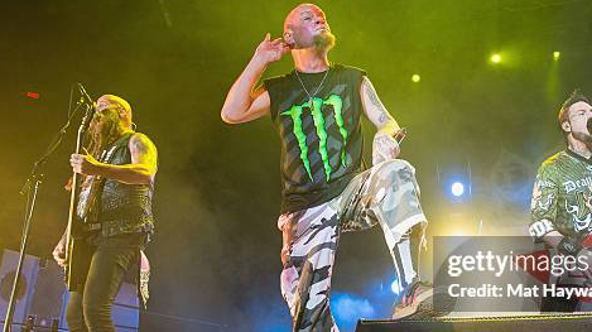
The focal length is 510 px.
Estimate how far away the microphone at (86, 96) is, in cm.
363.9
